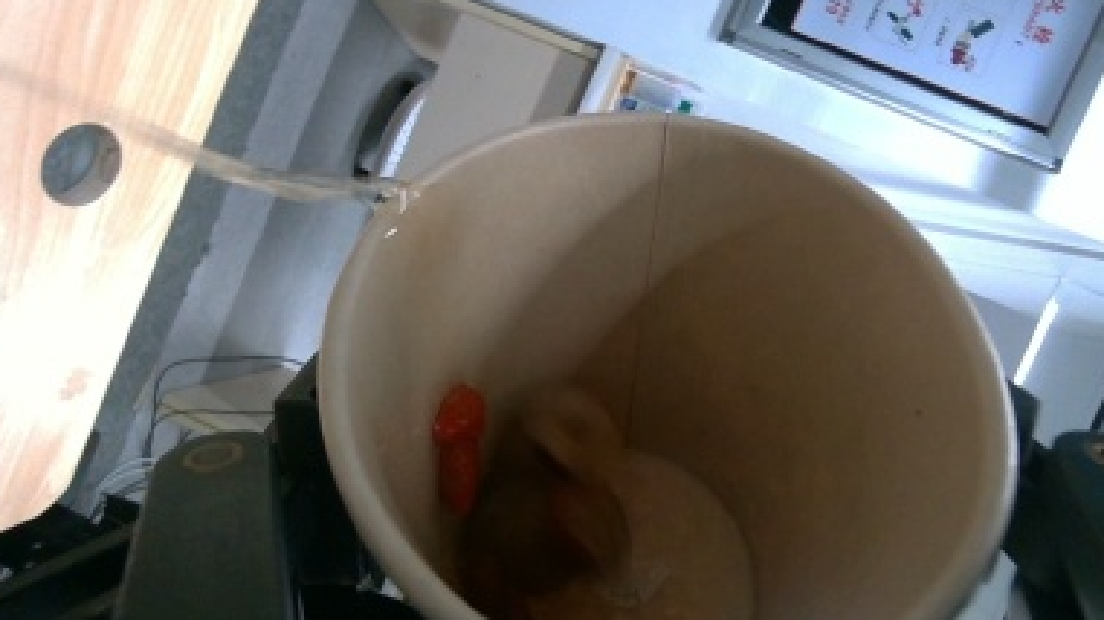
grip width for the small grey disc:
4.2 cm.
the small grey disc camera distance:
35.4 cm.
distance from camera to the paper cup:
13.1 cm.
